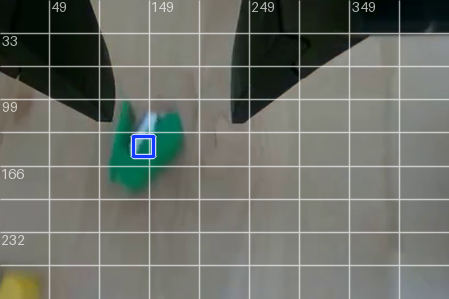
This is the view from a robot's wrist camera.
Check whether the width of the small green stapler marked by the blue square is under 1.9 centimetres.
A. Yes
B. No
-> B
